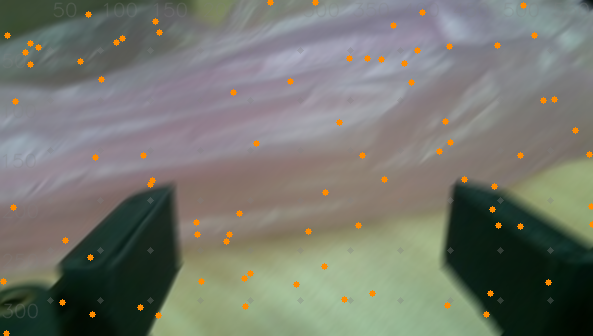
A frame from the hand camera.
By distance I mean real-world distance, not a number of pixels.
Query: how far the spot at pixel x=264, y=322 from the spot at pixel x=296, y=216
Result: Roughly 4.5 cm.
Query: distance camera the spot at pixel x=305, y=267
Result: Roughly 15.2 cm.
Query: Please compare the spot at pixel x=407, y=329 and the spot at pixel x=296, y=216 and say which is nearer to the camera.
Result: The spot at pixel x=407, y=329.
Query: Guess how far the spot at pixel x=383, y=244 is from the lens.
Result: Roughly 16.2 cm.
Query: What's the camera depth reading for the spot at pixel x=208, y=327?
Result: Roughly 13.3 cm.
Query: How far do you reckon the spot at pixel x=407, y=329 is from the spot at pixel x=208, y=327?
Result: Roughly 7.3 cm.
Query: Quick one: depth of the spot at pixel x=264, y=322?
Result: Roughly 13.6 cm.
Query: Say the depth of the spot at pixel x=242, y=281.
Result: Roughly 14.6 cm.
